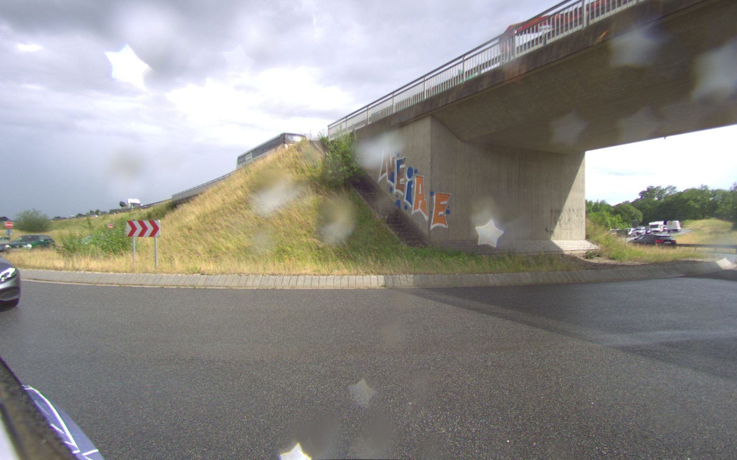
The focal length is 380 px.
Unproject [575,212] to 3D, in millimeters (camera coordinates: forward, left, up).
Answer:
(20806, -11543, 845)

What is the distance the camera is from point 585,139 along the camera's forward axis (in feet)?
54.6

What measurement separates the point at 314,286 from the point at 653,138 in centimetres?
1693

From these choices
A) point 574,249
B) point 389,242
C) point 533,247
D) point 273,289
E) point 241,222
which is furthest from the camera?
point 574,249

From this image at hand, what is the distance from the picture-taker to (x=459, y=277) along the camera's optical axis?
9.43 metres

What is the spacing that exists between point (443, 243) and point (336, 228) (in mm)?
4555

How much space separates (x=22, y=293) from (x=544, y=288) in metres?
12.6

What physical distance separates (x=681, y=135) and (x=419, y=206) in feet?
37.7

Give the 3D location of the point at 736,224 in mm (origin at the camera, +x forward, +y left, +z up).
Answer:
(72235, -70560, 715)

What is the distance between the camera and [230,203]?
1781cm

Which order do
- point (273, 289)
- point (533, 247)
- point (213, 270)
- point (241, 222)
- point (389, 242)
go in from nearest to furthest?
point (273, 289), point (213, 270), point (389, 242), point (241, 222), point (533, 247)

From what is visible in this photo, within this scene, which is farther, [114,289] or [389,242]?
[389,242]

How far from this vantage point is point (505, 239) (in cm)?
1795

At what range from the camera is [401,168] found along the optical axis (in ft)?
56.7

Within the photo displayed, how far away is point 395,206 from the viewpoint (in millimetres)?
17632

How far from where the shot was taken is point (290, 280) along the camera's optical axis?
30.3ft

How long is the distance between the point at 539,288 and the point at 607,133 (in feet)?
33.1

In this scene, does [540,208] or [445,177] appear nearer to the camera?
[445,177]

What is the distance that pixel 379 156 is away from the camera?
18.8 m

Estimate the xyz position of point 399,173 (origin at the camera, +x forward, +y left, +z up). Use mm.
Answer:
(17426, -1661, 2444)

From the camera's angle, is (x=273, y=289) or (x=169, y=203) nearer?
(x=273, y=289)

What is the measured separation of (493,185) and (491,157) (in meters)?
1.23

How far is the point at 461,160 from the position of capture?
16570 millimetres
